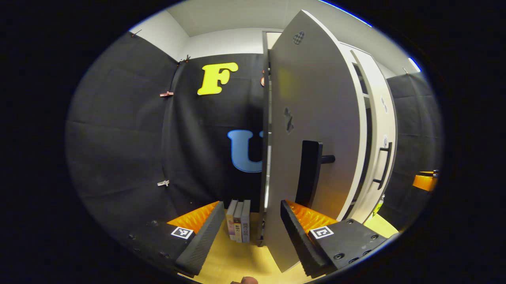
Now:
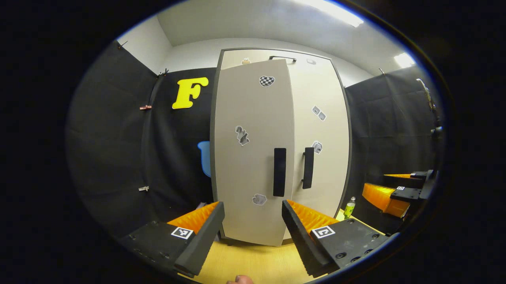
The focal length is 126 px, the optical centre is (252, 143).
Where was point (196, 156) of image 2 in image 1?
[225, 146]
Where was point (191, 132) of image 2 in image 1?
[220, 120]
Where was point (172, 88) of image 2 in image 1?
[197, 74]
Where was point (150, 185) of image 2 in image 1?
[171, 180]
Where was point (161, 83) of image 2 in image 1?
[183, 69]
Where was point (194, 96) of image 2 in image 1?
[223, 81]
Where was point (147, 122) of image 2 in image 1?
[168, 109]
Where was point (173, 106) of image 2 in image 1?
[199, 92]
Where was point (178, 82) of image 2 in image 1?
[204, 67]
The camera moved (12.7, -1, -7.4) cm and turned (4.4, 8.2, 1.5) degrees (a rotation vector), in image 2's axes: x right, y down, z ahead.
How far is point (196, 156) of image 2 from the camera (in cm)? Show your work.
In image 1: (225, 146)
Lens distortion: small
With the camera's turn undone = (225, 146) rotated by (-4.4, -8.2, -1.5) degrees = (205, 157)
Parallax in x = 205 - 196 = 9 px, too small to triangulate
Depth ≈ 90.2 cm
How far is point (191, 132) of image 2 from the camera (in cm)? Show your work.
In image 1: (220, 120)
Lens distortion: too large to triangulate
Depth ≈ 89.8 cm
